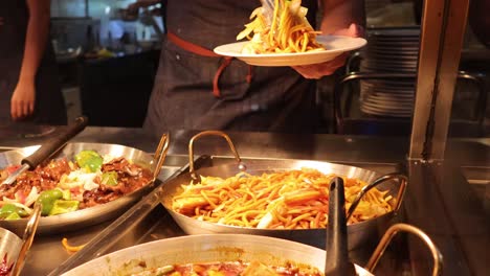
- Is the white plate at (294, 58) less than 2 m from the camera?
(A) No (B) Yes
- (B) Yes
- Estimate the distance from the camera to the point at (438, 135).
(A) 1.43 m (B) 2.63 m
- (A) 1.43 m
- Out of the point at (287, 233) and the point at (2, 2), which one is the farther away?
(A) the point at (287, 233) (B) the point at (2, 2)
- (B) the point at (2, 2)
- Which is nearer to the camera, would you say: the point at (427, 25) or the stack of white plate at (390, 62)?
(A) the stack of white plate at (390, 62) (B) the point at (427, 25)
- (B) the point at (427, 25)
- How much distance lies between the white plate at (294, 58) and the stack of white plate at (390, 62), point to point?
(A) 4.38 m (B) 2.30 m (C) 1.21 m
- (C) 1.21 m
